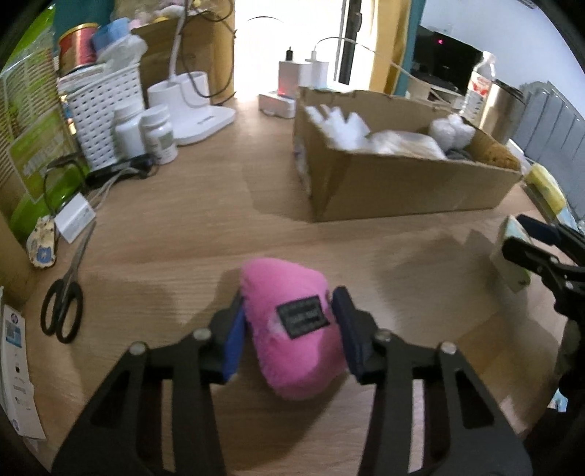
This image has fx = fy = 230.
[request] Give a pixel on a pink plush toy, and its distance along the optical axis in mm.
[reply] (x=292, y=329), 89 millimeters
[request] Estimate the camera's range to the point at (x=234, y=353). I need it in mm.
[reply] Its depth is about 79 millimeters.
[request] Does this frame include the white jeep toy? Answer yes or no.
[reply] no
